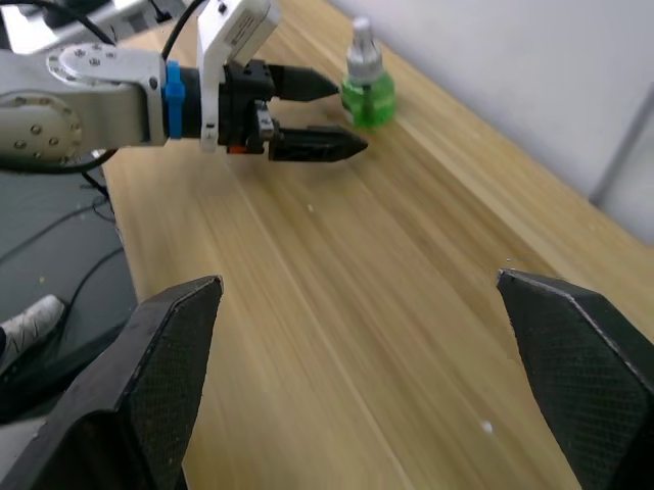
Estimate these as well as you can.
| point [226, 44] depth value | 25 cm. |
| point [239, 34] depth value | 25 cm. |
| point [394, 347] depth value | 24 cm. |
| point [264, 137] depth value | 28 cm. |
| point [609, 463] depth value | 6 cm. |
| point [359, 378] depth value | 23 cm. |
